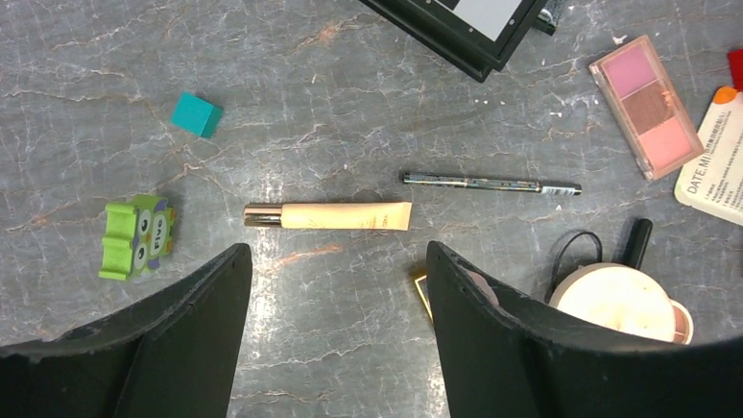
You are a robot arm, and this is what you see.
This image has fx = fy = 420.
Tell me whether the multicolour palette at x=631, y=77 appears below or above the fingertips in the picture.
above
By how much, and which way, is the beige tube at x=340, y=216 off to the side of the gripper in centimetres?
right by 0.1 cm
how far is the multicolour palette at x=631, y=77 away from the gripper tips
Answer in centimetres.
30.6 cm
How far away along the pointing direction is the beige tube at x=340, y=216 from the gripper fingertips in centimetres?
10.8 cm
